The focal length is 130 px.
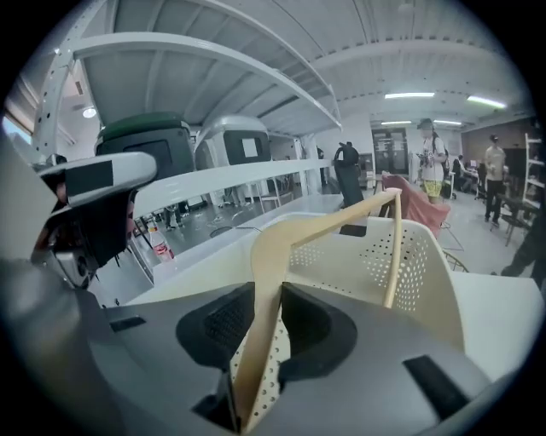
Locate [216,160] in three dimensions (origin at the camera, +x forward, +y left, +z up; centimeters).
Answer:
(42.6, 20.4, 21.8)

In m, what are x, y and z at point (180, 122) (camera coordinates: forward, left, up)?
(0.263, 0.257, 0.275)

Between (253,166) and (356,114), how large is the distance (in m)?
5.275

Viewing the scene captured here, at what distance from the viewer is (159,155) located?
0.247 meters

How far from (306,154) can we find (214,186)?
168.3 cm

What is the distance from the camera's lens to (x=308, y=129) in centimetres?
118.8

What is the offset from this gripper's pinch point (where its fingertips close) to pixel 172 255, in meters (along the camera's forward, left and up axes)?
(0.457, 0.512, -0.136)

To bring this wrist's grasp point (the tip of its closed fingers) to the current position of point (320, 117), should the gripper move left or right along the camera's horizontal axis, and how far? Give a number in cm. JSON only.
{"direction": "right", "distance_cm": 40.2}

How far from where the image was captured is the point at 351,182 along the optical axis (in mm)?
848

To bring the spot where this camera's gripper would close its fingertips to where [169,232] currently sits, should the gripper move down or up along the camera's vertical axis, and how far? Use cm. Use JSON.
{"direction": "down", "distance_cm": 27.0}

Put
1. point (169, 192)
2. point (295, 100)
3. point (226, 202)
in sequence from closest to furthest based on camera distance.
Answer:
point (169, 192) → point (295, 100) → point (226, 202)

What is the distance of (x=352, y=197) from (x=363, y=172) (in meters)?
4.256

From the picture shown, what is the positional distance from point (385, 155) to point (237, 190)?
5.355 meters

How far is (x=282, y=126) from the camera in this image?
3.391ft

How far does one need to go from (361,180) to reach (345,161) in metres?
4.217

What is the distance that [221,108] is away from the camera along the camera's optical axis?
1.848 ft

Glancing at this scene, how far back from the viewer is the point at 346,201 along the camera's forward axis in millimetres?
803

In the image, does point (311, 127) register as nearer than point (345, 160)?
No

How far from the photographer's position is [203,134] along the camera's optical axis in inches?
16.89

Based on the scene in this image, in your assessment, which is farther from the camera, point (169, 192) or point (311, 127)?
point (311, 127)

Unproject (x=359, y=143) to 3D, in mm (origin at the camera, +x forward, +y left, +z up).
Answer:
(3527, -2993, 2621)

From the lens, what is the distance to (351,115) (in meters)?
3.226

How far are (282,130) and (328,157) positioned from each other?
12.447 ft

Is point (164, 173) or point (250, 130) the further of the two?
point (250, 130)

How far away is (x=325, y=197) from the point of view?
58.73 inches

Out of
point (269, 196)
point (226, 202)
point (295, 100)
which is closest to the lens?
point (295, 100)

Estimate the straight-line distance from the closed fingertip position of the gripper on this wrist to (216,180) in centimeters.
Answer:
23.4
